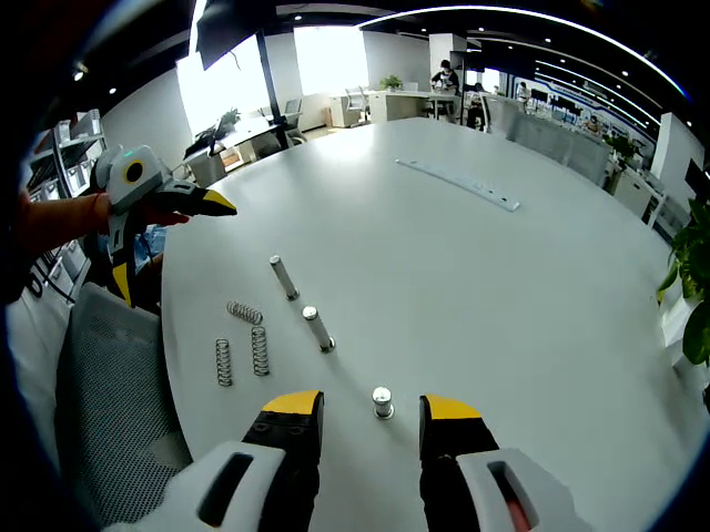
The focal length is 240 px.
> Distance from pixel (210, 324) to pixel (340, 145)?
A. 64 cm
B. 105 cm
A.
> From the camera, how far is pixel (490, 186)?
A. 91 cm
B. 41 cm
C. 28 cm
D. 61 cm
B.
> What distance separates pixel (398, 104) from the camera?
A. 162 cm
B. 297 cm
B.
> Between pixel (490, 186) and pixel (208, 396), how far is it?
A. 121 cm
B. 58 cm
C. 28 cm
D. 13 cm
B.
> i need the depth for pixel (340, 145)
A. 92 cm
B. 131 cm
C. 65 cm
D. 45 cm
C.
